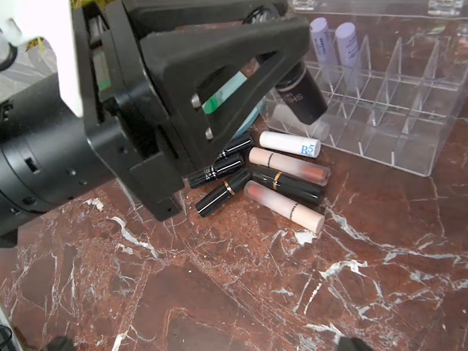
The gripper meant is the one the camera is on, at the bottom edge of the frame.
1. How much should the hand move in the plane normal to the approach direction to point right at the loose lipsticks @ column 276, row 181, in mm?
78 to the right / 65 down
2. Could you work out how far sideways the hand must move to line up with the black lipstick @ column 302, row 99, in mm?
56 to the right
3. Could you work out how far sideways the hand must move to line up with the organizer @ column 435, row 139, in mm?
216 to the right
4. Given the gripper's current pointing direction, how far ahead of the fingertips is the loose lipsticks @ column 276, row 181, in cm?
23.3
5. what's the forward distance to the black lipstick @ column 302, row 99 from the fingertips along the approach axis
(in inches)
4.5
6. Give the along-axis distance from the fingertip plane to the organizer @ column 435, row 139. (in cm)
20.8
